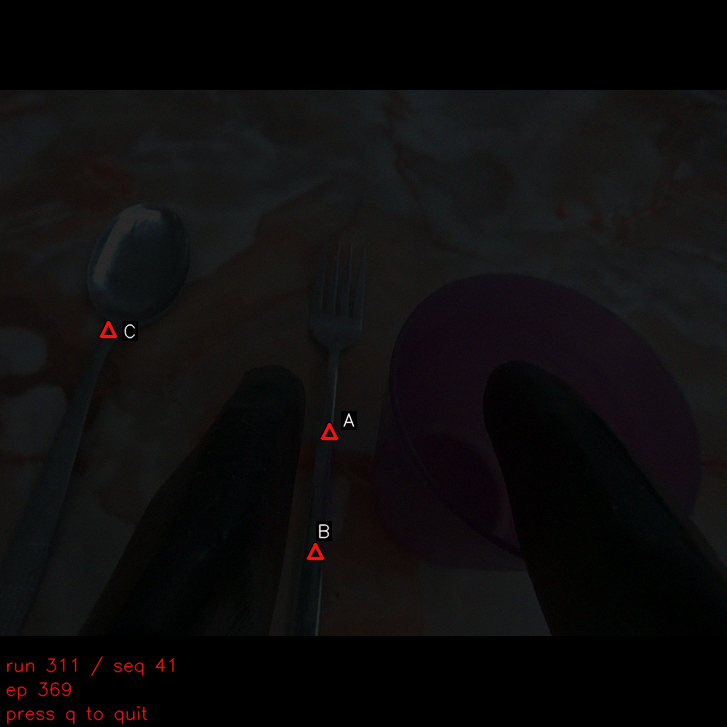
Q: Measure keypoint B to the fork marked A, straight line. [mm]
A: Roughly 44 mm in a straight line.
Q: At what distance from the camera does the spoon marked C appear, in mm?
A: I'd estimate 189 mm.
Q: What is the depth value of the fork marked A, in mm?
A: 182 mm, roughly.
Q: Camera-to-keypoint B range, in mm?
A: That's 159 mm.
